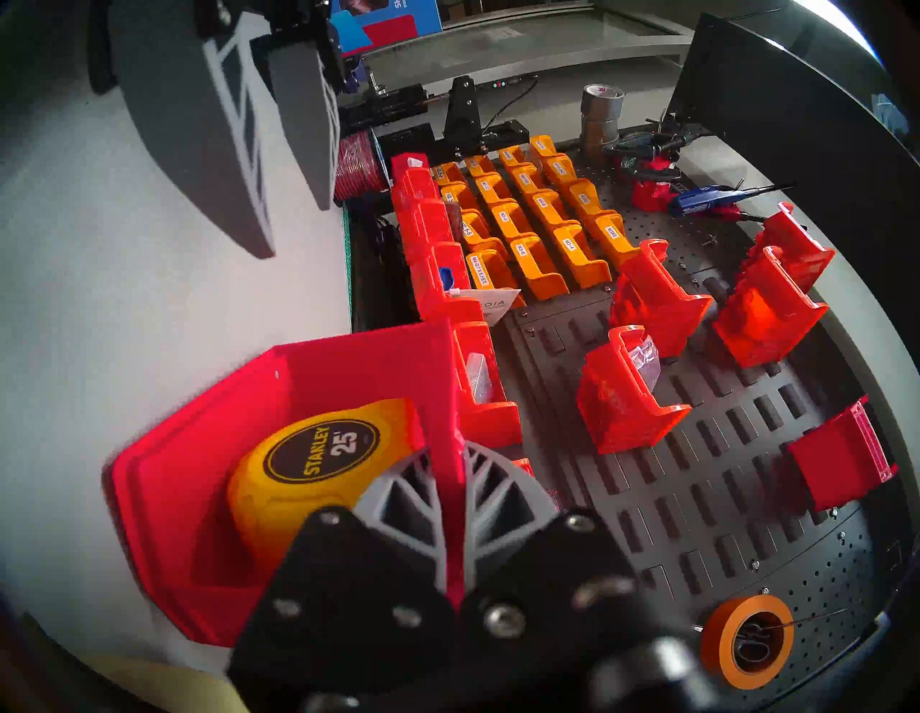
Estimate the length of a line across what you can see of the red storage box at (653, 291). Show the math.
True size: about 12.1 cm
Edges: (620, 269), (699, 323)
Size in the image = sqrt((699 - 620)^2 + (323 - 269)^2) = 96 px
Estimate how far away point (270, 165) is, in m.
0.29
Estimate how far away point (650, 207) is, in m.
0.65
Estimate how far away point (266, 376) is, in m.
0.19
